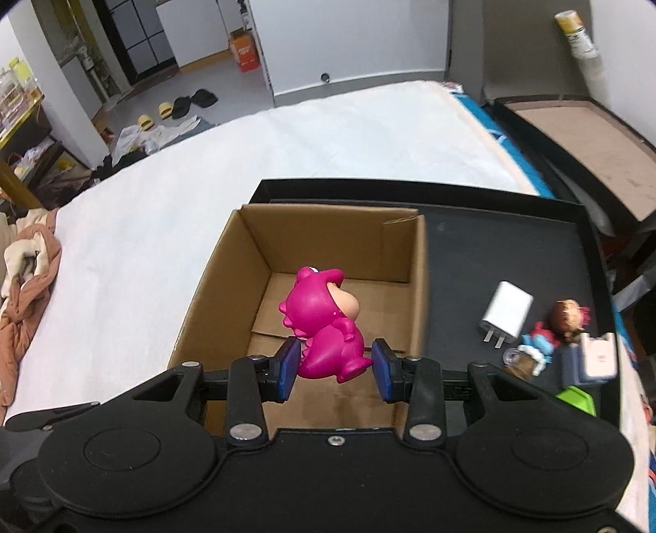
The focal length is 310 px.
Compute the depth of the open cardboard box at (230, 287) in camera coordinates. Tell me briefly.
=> I'd estimate 9.4 inches.
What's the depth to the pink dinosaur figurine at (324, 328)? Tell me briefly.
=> Its depth is about 5.5 inches.
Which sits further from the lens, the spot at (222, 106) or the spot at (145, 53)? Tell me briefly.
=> It's the spot at (145, 53).
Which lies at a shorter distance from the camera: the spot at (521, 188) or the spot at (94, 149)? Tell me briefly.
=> The closer one is the spot at (521, 188).
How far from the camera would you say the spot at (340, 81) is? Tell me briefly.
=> The camera is 51.6 inches from the spot at (340, 81).
